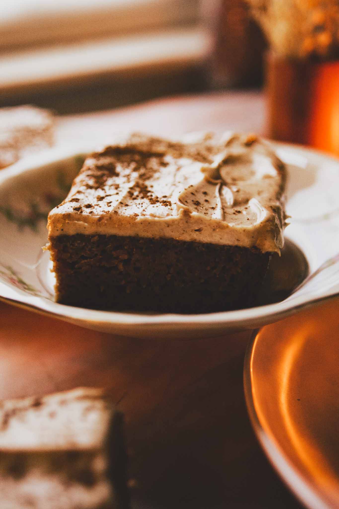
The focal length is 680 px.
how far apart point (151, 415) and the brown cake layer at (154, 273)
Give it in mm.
48 mm
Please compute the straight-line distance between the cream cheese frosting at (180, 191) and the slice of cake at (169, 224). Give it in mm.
15 mm
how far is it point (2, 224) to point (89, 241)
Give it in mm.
44 mm
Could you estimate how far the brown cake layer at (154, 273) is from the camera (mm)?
210 mm
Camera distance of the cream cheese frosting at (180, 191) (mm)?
208 mm
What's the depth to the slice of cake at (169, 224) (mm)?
199 mm
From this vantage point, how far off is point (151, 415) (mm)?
180 mm
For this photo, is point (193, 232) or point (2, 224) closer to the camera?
point (193, 232)
